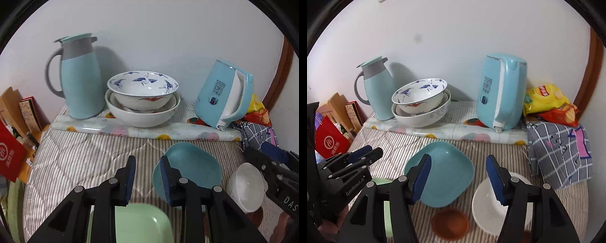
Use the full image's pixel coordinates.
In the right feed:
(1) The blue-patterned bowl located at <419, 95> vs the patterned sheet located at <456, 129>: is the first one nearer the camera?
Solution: no
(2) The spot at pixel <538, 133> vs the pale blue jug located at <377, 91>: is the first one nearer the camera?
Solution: yes
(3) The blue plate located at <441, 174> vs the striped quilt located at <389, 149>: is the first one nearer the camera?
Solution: yes
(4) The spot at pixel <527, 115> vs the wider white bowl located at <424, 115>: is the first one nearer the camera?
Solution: no
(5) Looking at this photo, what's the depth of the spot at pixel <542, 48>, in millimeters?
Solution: That's 241 millimeters.
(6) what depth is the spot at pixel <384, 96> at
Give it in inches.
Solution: Roughly 13.3 inches.
